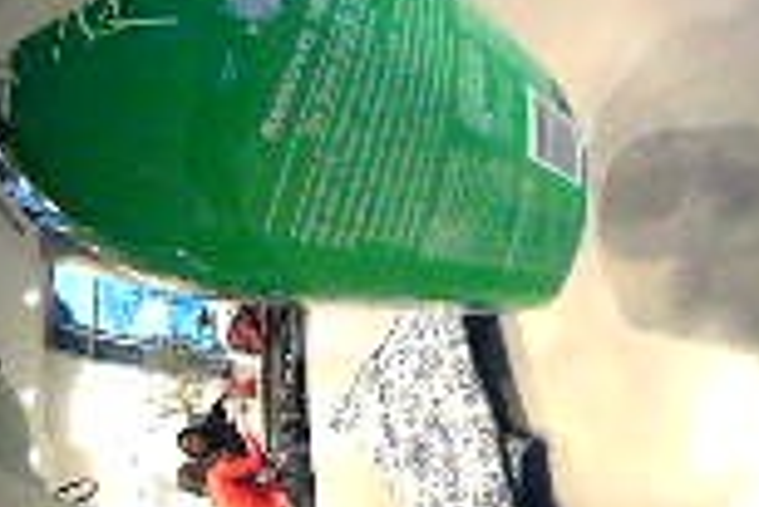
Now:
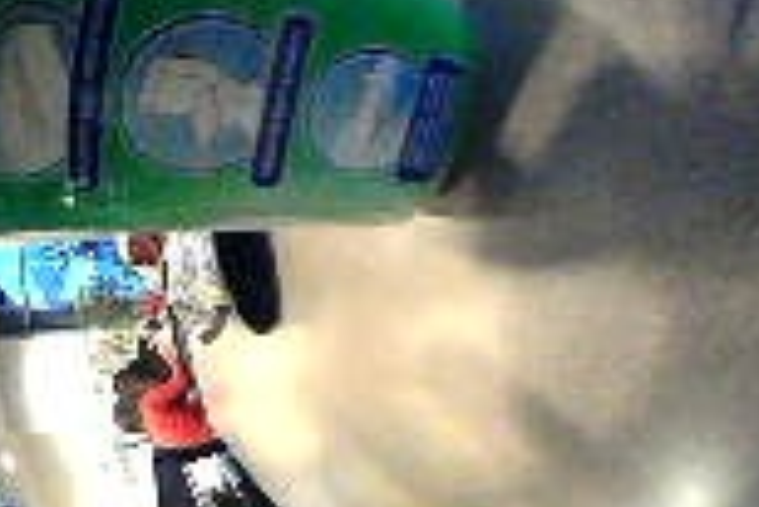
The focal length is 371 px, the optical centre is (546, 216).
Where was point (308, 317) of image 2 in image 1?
out of view
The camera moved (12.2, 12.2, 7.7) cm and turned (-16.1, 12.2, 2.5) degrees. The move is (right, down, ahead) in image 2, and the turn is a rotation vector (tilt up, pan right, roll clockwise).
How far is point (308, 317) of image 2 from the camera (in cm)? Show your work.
Same point in image 1: out of view, so can't triangulate
Depth by eye ≈ 15.1 cm
